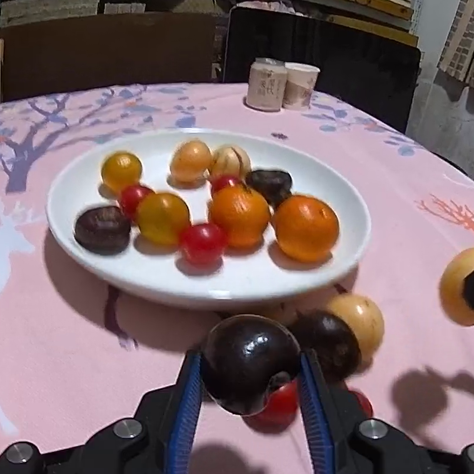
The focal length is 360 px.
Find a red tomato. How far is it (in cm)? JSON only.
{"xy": [203, 244], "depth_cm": 22.8}
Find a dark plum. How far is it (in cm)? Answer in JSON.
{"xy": [249, 353], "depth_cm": 10.6}
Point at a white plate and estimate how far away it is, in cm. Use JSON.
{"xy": [255, 279], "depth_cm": 24.3}
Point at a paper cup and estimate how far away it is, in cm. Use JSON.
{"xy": [301, 77], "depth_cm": 57.8}
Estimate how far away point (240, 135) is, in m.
0.38
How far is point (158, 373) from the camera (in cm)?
18.7
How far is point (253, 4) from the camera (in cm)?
118.6
